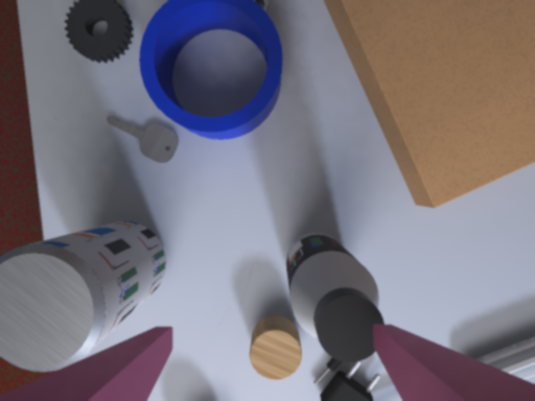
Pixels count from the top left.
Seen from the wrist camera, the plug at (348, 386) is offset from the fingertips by 0.06 metres to the right.
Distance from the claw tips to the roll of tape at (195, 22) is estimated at 0.23 metres.
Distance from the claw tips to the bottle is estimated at 0.03 metres.
